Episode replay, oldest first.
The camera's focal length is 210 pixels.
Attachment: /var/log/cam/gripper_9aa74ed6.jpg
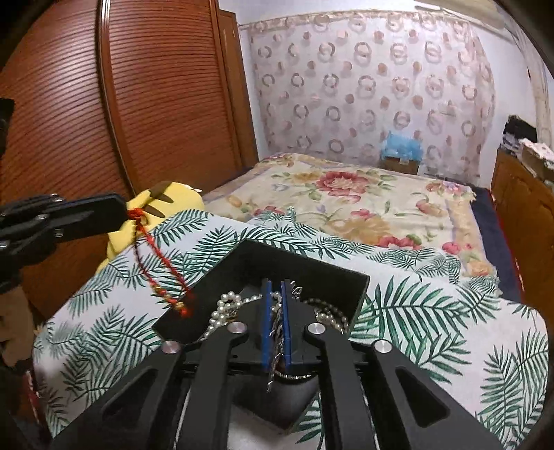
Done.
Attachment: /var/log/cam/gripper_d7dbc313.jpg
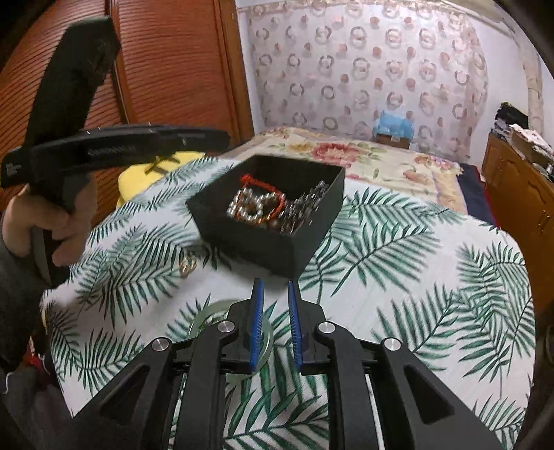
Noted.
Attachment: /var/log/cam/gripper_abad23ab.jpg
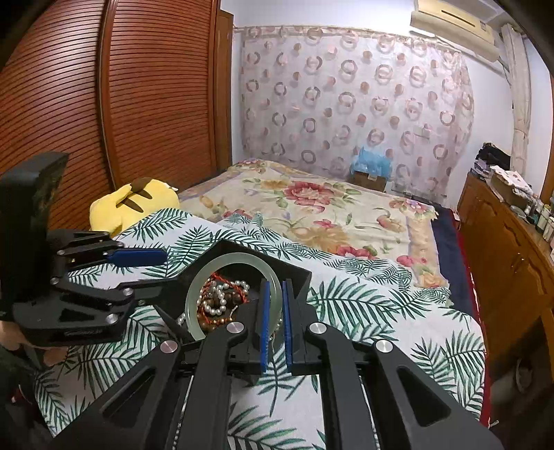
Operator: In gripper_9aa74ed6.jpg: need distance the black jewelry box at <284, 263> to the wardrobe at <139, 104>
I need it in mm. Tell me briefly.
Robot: Somewhere around 935 mm.
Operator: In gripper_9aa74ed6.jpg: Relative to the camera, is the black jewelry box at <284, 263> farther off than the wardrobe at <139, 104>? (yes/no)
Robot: No.
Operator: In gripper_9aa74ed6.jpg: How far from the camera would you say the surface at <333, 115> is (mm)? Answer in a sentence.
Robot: It's 1699 mm away.
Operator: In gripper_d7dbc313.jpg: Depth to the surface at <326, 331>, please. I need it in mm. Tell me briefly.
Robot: Approximately 73 mm.
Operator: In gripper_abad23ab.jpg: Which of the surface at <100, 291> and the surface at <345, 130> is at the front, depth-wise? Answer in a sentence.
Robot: The surface at <100, 291> is nearer.
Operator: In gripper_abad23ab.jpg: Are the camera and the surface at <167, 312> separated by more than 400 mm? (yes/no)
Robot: No.
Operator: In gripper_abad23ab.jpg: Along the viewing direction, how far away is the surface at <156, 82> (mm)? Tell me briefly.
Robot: 704 mm.
